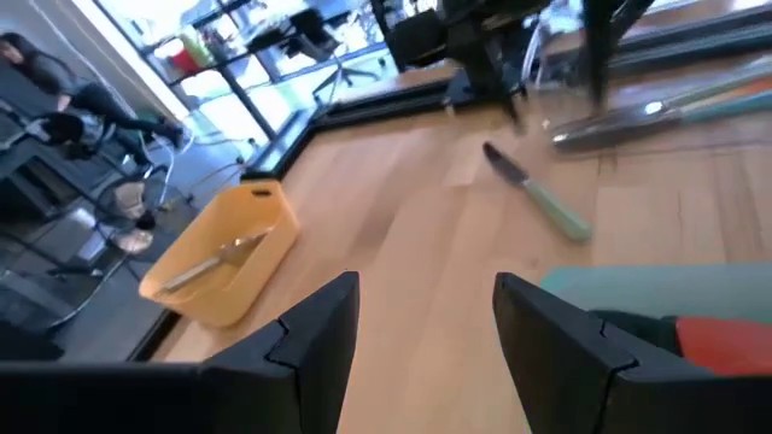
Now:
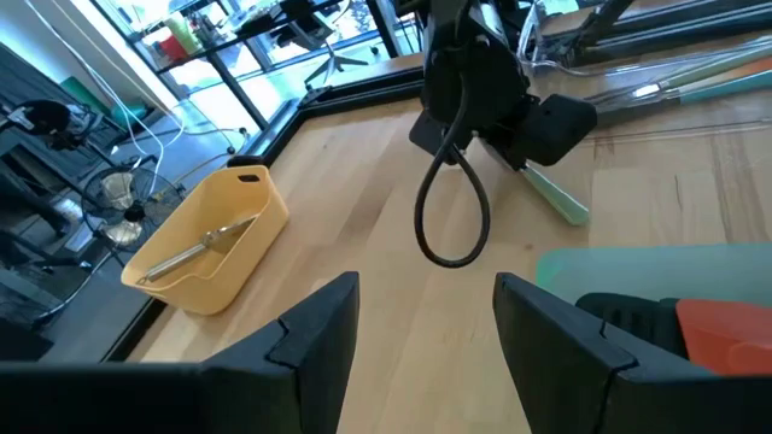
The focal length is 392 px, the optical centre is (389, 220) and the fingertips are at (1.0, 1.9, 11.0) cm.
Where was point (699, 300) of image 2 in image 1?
[699, 318]
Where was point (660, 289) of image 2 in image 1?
[662, 307]
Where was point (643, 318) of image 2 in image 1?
[646, 333]
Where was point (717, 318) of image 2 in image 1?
[716, 336]
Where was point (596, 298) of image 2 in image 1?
[600, 312]
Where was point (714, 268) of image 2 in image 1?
[713, 287]
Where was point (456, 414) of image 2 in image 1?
[464, 420]
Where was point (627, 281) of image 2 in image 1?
[630, 298]
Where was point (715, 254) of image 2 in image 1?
[716, 273]
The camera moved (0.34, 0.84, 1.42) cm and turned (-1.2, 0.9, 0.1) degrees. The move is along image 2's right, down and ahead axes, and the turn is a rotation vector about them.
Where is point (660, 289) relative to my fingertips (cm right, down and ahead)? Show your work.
Same point in image 1: (662, 307)
Lens distortion: small
Without the rotation = (662, 307) rotated by (1.2, -0.9, -0.1) degrees = (652, 297)
Disparity in x = 652 − 660 = -8 px, too small to triangulate
Depth by eye ≈ 26.9 cm
Right of the camera ≈ 18.8 cm
Down from the camera ≈ 4.8 cm
Offset = (right, down, depth) − fingertips = (18.8, 4.8, 26.9) − (1.0, 1.9, 11.0) = (17.8, 2.9, 15.9) cm
Between the fingers? no
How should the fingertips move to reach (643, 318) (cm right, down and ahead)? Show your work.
Same point in image 1: (646, 333)
Lens distortion: small
Without the rotation = (646, 333) rotated by (1.2, -0.9, -0.1) degrees = (636, 323)
Disparity in x = 636 − 643 = -7 px, too small to triangulate
Depth by eye ≈ 26.4 cm
Right of the camera ≈ 17.3 cm
Down from the camera ≈ 6.7 cm
Offset = (right, down, depth) − fingertips = (17.3, 6.7, 26.4) − (1.0, 1.9, 11.0) = (16.3, 4.8, 15.4) cm
Between the fingers? no
